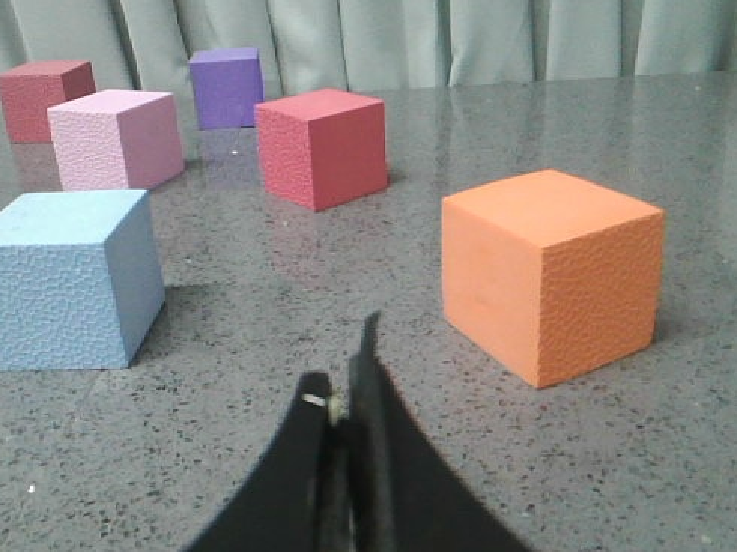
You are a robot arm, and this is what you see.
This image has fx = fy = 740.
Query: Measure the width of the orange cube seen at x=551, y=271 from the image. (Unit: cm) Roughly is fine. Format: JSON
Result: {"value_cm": 9}
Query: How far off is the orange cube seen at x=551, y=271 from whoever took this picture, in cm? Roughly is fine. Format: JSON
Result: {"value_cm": 26}
